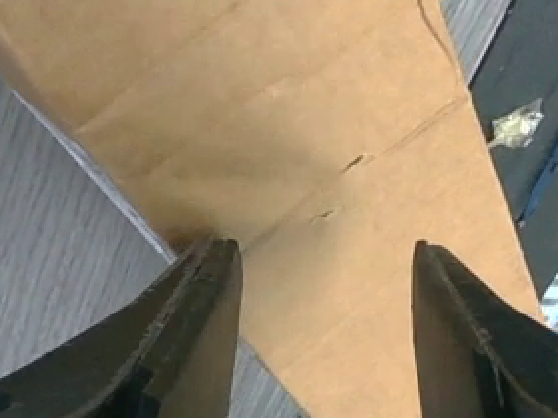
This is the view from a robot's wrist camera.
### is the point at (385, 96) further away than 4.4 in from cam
Yes.

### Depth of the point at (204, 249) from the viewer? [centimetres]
Approx. 13.6 cm.

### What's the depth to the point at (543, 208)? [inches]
Approx. 12.6 in.

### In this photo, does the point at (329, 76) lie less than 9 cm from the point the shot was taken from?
No.

